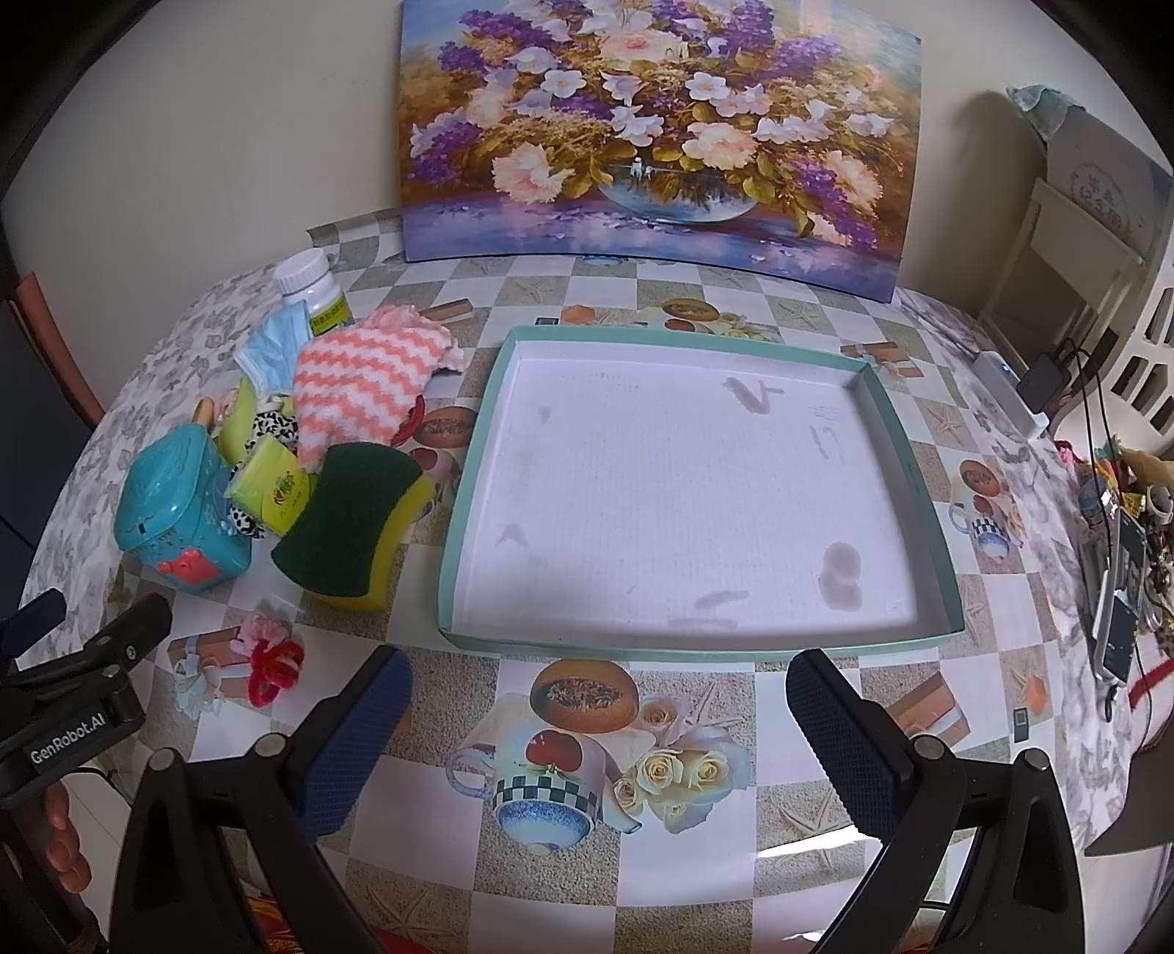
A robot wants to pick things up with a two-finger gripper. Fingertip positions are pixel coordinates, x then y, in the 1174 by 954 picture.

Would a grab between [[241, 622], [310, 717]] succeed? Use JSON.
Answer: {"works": true}

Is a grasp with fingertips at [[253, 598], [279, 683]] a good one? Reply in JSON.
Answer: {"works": false, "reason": "finger_hits_object"}

